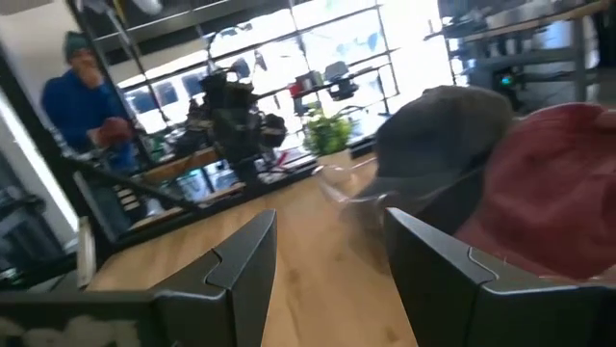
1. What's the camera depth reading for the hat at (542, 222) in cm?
24.6 cm or so.
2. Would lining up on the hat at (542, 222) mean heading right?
yes
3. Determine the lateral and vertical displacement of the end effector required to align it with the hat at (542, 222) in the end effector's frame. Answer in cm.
You'd move 17.5 cm right and 6.6 cm down.
